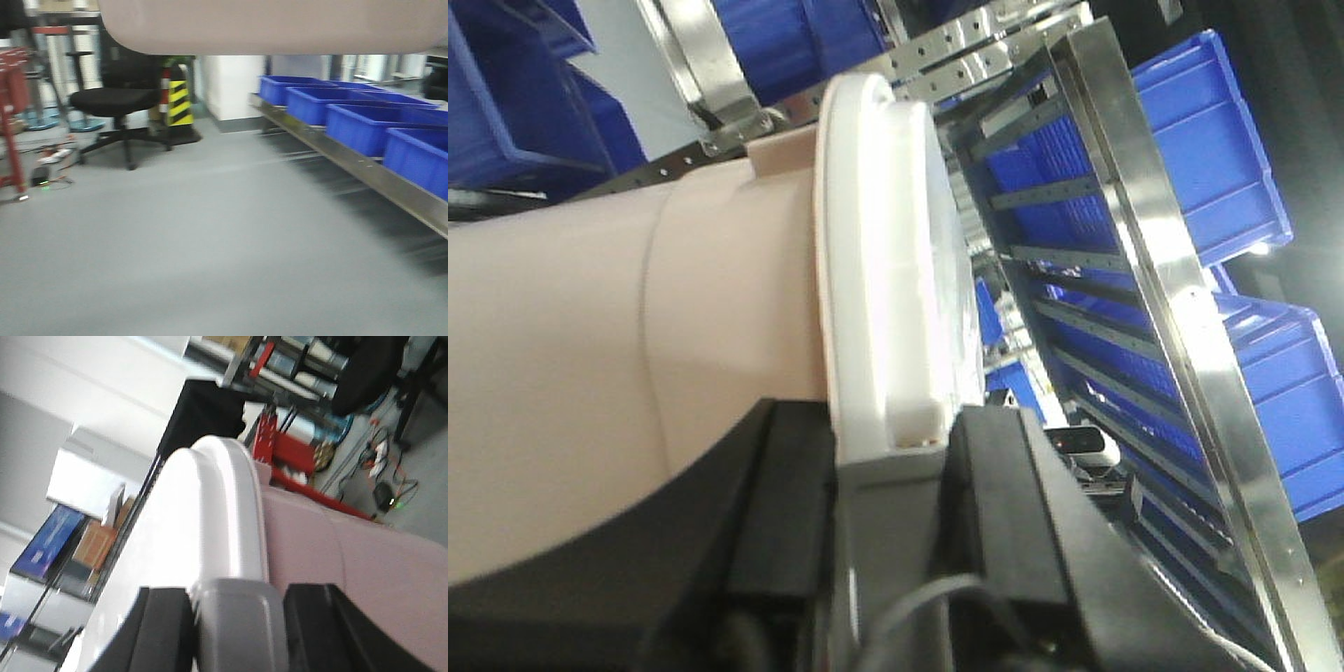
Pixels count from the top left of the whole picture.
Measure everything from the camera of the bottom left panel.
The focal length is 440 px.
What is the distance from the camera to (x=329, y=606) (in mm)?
98

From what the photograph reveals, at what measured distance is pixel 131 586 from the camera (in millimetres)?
329

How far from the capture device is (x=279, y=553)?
0.661 feet

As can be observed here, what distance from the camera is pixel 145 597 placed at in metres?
0.105

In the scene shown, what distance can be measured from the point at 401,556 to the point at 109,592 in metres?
0.264

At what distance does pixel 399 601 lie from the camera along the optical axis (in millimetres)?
247

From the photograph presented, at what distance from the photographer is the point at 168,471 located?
267mm

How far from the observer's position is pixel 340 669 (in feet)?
0.257

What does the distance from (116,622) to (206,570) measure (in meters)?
0.204

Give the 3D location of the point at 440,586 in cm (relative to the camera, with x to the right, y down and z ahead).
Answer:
(13.1, 5.0, 26.6)

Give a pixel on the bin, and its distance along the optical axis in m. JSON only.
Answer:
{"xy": [375, 583], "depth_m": 0.243}

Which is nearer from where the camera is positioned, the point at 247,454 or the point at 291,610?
the point at 291,610

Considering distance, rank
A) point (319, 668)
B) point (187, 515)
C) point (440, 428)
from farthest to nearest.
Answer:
point (440, 428)
point (187, 515)
point (319, 668)

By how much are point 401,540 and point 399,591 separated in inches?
1.22

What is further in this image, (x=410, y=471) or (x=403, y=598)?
(x=410, y=471)

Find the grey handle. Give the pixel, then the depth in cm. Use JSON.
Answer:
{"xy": [238, 655], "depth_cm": 9.9}

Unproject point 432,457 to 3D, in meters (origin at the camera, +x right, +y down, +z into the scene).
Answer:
(0.887, -0.197, 1.859)

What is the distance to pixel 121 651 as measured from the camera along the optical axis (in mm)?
88

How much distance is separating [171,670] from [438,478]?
1.939m
